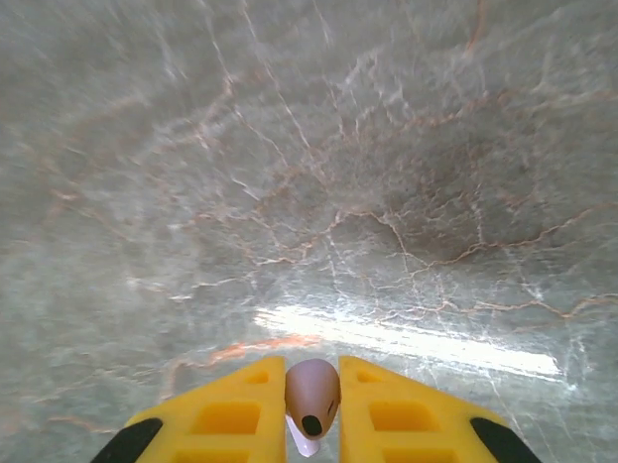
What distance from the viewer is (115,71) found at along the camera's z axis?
150 mm

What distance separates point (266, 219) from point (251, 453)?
0.093 m

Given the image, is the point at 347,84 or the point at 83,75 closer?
the point at 347,84

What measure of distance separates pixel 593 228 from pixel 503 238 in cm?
2.2

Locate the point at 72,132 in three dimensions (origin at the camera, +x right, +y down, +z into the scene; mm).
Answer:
(-101, -43, 166)

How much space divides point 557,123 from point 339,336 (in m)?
0.095

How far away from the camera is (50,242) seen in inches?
7.48

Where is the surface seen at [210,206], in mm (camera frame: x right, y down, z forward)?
(-37, -9, 148)

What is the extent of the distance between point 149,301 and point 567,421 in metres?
0.163

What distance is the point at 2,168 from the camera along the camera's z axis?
0.623ft

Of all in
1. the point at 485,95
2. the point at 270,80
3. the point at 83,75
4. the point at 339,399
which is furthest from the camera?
the point at 83,75

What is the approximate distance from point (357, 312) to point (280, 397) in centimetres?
6.9

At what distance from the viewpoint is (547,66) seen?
0.097m

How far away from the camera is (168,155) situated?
0.491 feet

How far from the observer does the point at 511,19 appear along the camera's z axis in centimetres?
9.8

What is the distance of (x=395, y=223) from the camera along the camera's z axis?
12.3 centimetres

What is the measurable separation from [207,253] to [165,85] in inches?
2.55

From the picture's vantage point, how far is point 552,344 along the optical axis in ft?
0.372

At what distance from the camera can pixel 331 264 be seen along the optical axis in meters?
0.135

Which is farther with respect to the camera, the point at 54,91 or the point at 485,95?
the point at 54,91

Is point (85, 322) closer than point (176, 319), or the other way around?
point (176, 319)

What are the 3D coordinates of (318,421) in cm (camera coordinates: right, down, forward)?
(0.2, 3.8, 7.8)

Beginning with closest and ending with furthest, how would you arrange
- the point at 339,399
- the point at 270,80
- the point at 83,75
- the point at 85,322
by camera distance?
the point at 339,399 → the point at 270,80 → the point at 83,75 → the point at 85,322
